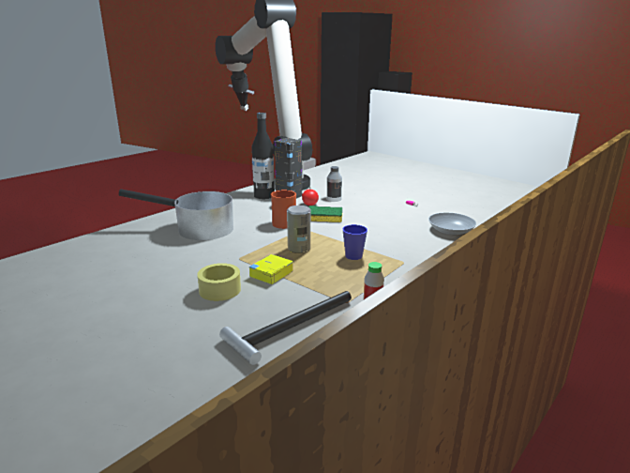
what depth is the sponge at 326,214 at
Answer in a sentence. The distance from the camera to the sponge at 326,214 comes out to 5.2 feet.
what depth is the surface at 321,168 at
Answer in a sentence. The distance from the camera to the surface at 321,168 comes out to 7.1 feet.
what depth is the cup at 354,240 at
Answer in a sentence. The distance from the camera to the cup at 354,240 comes out to 4.3 feet.
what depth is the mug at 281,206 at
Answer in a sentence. The distance from the camera to the mug at 281,206 comes out to 4.9 feet.
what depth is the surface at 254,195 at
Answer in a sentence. The distance from the camera to the surface at 254,195 comes out to 5.9 feet.
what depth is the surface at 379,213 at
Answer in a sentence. The distance from the camera to the surface at 379,213 comes out to 5.5 feet.
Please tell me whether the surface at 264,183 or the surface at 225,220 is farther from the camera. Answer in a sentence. Between the surface at 264,183 and the surface at 225,220, the one lying at greater depth is the surface at 264,183.
